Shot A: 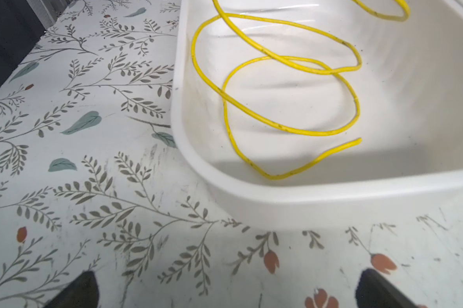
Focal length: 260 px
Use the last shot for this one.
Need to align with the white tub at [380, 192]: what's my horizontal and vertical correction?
Right: 2.1 inches, up: 1.2 inches
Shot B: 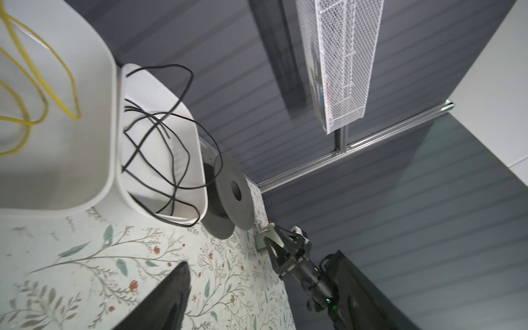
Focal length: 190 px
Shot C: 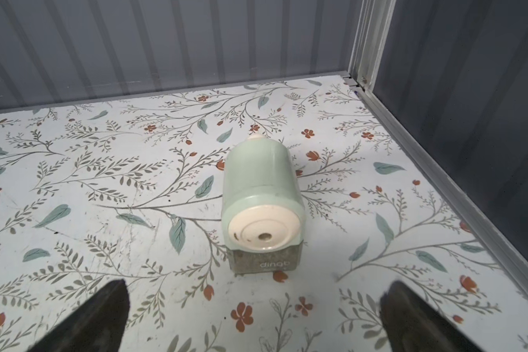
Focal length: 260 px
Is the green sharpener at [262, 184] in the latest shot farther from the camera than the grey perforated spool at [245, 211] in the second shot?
No
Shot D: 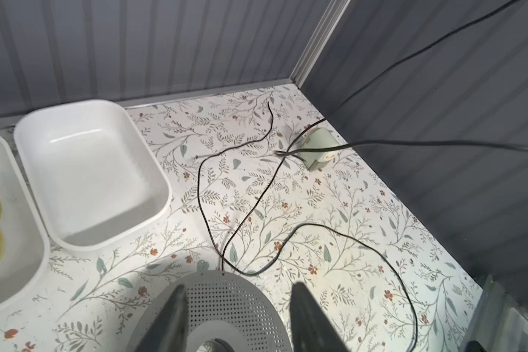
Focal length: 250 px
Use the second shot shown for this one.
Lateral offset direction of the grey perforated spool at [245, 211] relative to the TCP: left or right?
Left
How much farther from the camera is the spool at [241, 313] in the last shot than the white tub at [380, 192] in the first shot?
9.2 inches
